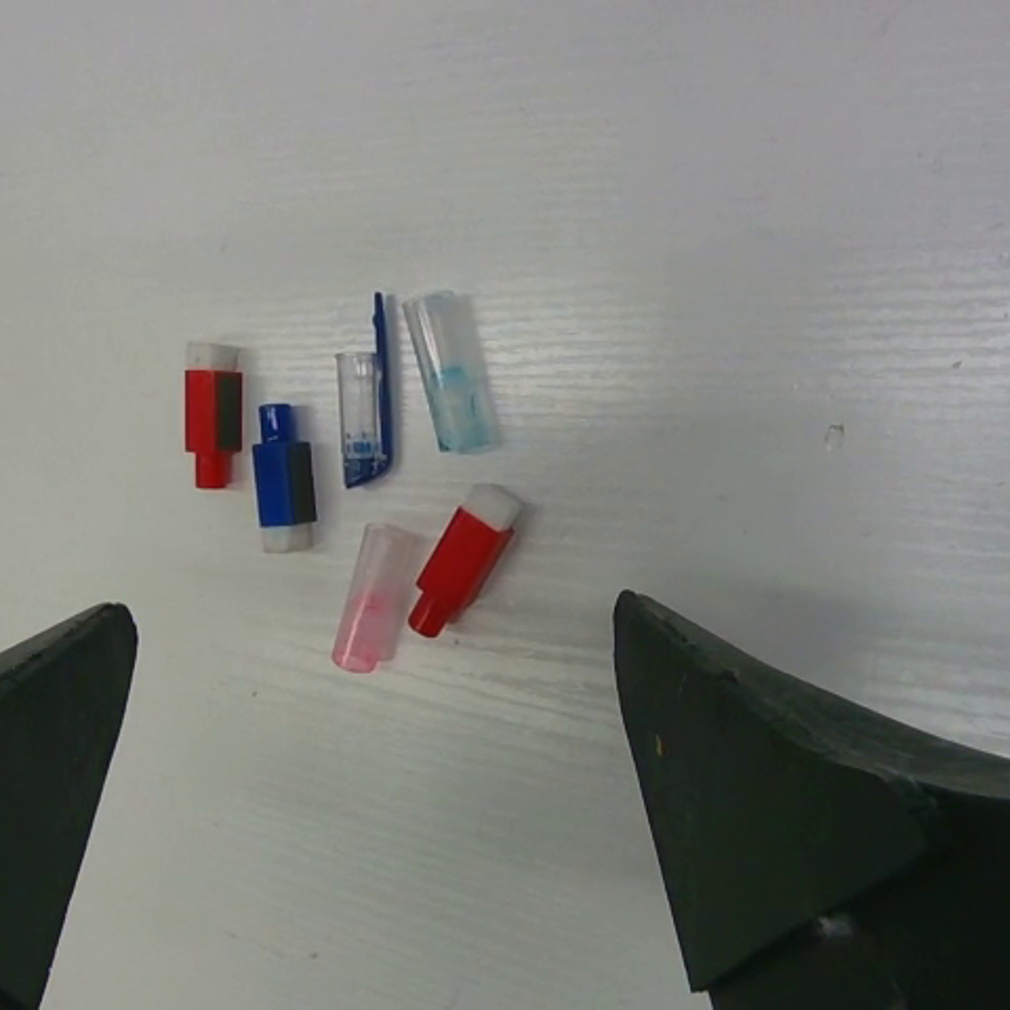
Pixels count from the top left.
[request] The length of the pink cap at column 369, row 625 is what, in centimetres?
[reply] 3.9 centimetres.
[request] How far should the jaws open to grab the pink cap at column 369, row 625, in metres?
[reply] Something like 0.014 metres.
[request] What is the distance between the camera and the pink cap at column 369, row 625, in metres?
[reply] Close to 0.215 metres.
